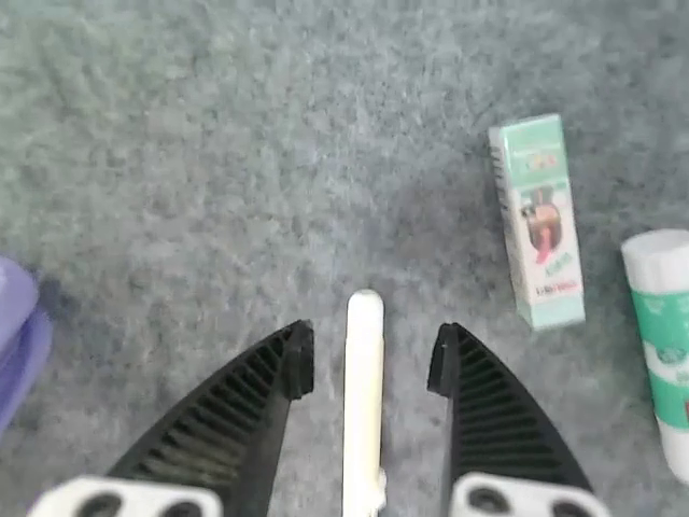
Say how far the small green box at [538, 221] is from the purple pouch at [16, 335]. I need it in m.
Roughly 0.156 m.

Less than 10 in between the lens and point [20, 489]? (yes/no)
yes

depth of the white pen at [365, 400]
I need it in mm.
I'd estimate 160 mm.

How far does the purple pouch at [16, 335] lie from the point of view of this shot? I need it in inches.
It's 5.6 in away.

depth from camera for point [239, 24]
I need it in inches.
The depth is 5.6 in.

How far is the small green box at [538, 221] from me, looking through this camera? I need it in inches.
Looks like 5.4 in.

